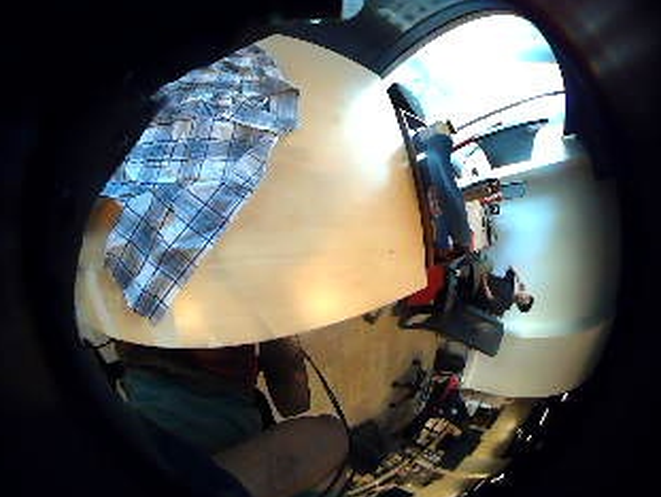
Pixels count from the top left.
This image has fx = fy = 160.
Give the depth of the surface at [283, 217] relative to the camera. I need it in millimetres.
I'd say 199 mm.
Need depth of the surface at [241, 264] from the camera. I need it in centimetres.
Maybe 17 cm.
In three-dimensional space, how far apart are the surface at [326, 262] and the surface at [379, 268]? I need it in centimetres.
Somewhere around 11 cm.
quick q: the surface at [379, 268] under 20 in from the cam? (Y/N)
Y.
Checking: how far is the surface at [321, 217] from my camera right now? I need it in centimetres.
The depth is 23 cm.
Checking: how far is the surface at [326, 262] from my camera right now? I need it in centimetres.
Roughly 23 cm from the viewpoint.
